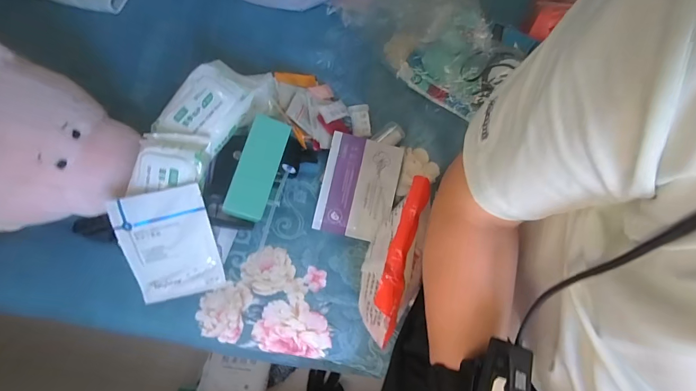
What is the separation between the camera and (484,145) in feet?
0.854

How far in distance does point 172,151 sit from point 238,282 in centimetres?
20.2

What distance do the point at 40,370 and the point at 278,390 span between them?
51.6 cm

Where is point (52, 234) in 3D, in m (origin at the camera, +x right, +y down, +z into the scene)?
(-0.424, 0.056, 0.543)

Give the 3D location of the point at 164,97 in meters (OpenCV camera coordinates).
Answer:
(-0.309, -0.167, 0.627)

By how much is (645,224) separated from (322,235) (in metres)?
0.425

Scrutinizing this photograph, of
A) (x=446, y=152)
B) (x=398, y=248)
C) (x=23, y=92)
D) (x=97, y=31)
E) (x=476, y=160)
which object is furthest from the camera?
(x=97, y=31)

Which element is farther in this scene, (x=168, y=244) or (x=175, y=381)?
(x=175, y=381)

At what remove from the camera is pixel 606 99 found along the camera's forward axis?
15.6 cm

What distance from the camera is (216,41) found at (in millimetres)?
649

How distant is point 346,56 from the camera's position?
62.3 centimetres

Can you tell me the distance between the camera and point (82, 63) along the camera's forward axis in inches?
24.39

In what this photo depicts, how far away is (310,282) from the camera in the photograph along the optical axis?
53.7 centimetres

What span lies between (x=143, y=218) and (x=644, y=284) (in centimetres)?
51.4

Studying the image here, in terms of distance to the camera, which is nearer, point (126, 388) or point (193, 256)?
point (193, 256)

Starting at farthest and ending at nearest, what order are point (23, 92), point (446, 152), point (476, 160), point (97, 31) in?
point (97, 31) > point (446, 152) > point (23, 92) > point (476, 160)

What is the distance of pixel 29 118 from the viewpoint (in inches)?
17.60

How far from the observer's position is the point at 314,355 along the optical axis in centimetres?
53.6

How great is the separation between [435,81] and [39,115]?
53.7 centimetres

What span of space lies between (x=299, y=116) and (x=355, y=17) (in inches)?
8.89

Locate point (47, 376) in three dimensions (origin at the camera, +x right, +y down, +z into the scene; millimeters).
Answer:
(-656, 397, 837)

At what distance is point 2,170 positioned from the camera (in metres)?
0.438
